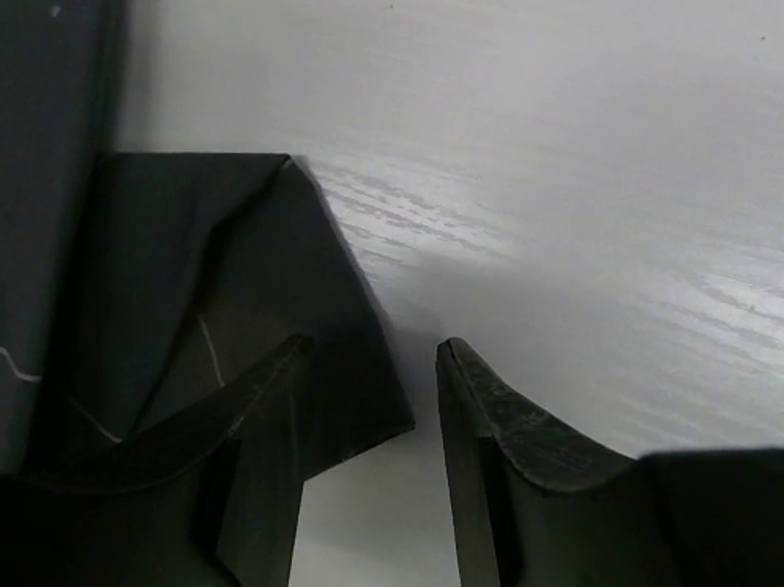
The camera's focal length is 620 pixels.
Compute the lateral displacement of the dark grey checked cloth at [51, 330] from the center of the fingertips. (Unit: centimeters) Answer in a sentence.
I need to move sideways to line up with the dark grey checked cloth at [51, 330], and the move is 8.3cm to the left.
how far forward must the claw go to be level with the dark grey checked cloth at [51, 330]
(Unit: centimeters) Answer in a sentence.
Depth-wise, along the approach, the dark grey checked cloth at [51, 330] lies in front of the fingers by 0.7cm.
